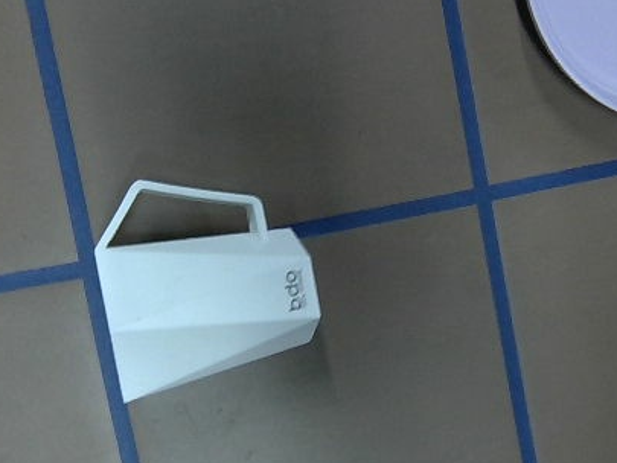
From where this photo was taken, how far away is the spot at (22, 28)? Round it.
Answer: 39 cm
Depth estimate for the spot at (55, 413), please. Round it.
Answer: 40 cm
Which is further into the scene, the spot at (63, 54) or the spot at (201, 337)?
Answer: the spot at (63, 54)
Can you tell if the spot at (160, 41) is more than 80 cm away from the camera? (yes/no)
Answer: no
What distance is the spot at (242, 411) from the camera at? Round it.
Answer: 42 cm
Depth to the spot at (274, 172), please. Round it.
Answer: 42 cm
